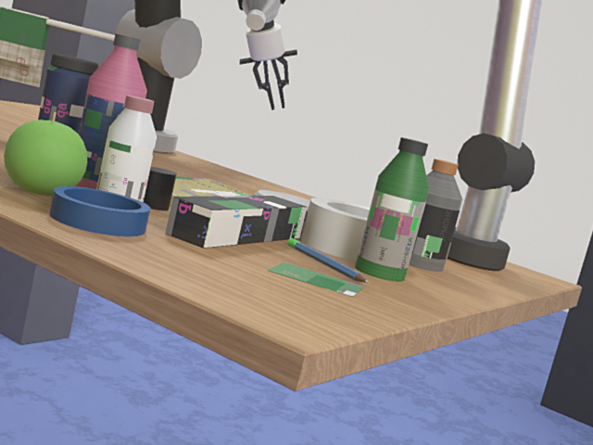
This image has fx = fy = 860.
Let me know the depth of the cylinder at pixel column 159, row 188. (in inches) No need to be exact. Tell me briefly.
Roughly 38 in.
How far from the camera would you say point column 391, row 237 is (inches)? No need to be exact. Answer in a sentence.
It's about 35 in away.
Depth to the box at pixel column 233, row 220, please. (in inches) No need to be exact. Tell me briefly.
Around 35 in.
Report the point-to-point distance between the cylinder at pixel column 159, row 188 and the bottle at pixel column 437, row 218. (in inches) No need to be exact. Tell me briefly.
Looks like 13 in.
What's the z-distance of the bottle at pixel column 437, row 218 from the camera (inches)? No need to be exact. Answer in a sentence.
I'd say 40 in.
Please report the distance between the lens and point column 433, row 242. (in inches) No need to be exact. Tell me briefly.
Somewhere near 40 in.
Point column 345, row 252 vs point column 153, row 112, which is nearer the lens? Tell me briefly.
Closer: point column 345, row 252
